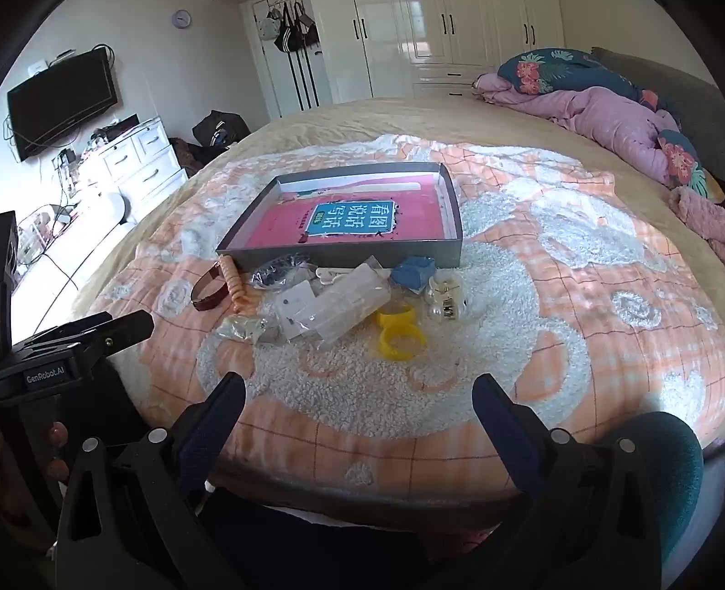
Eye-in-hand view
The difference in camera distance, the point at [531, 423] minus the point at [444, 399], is -4.9 inches.
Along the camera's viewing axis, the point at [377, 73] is 80.3 inches out.
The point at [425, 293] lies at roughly 10.6 inches from the camera.
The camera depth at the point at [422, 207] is 15.6 inches.
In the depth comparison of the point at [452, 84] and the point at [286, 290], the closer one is the point at [286, 290].
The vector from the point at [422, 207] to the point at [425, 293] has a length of 7.2 inches.
